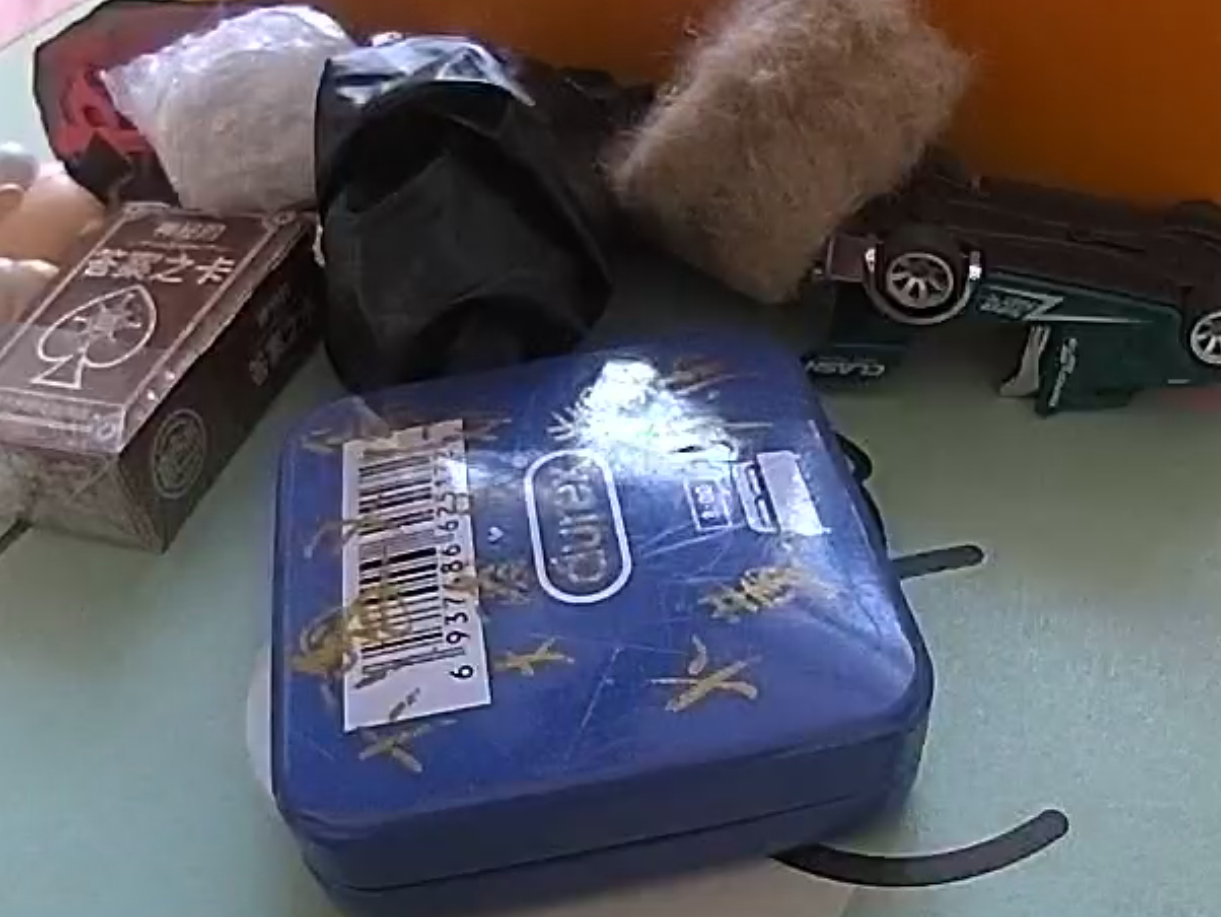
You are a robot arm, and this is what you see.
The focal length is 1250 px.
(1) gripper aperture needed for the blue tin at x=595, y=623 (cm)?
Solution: Around 6.6 cm, I'd say.
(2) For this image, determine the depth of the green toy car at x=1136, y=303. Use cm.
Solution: The depth is 16.8 cm.
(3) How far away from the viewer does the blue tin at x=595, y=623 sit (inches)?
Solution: About 5.0 in from the camera.
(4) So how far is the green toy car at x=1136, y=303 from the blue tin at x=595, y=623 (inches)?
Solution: Around 3.6 in.
